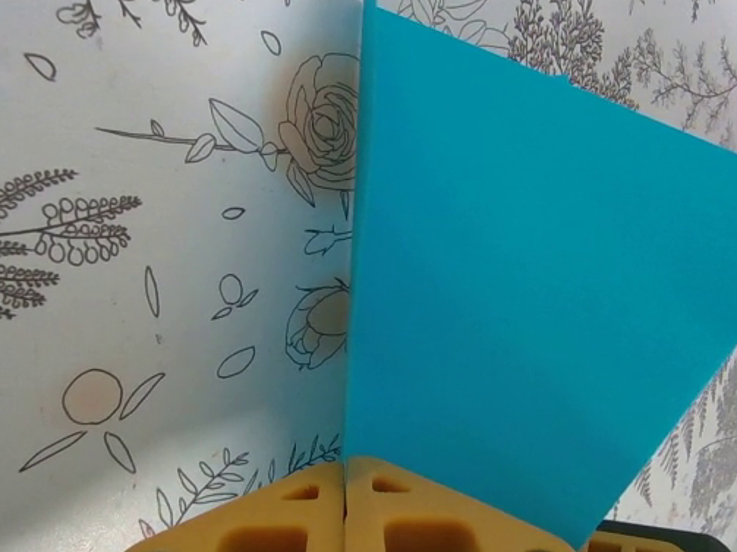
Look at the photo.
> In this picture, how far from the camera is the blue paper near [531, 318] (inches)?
4 in.
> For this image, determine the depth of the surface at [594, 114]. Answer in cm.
10 cm.
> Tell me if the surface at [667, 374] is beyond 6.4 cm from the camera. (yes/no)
Yes.
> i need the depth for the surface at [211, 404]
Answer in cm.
10 cm.
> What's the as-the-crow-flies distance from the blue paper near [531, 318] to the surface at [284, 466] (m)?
0.06 m.
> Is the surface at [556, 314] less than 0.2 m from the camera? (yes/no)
Yes.
